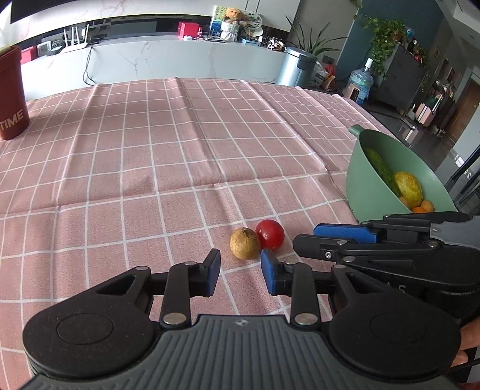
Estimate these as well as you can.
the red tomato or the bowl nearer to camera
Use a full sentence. Checking the red tomato against the bowl, the one with less depth is the red tomato.
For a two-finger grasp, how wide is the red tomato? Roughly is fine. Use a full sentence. A gripper closing on the red tomato needs an opening of about 25 mm.
